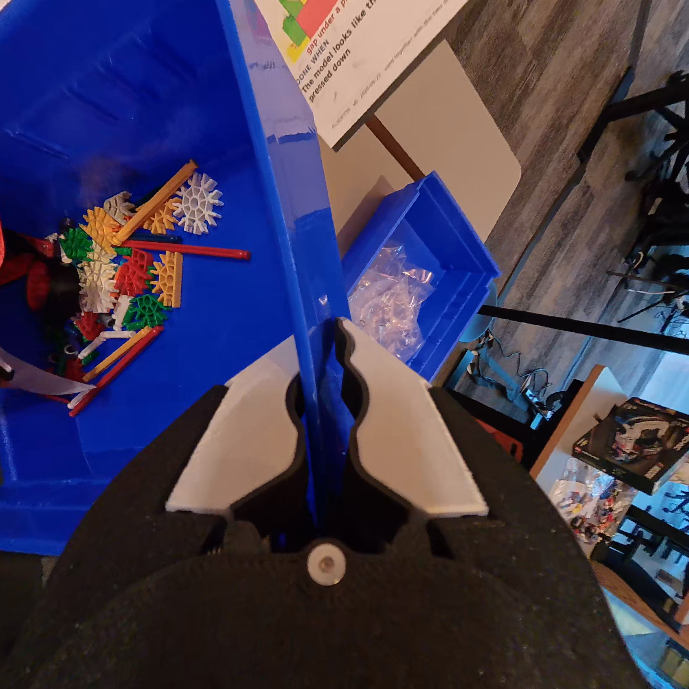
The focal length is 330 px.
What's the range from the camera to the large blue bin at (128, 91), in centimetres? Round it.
Roughly 16 cm
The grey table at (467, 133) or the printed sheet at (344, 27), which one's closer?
The printed sheet
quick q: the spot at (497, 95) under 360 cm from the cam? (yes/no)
Yes
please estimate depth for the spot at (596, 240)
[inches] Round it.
Roughly 90 in
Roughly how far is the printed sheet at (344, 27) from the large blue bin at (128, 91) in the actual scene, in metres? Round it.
Roughly 0.15 m
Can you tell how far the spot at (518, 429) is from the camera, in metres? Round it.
Roughly 1.49 m
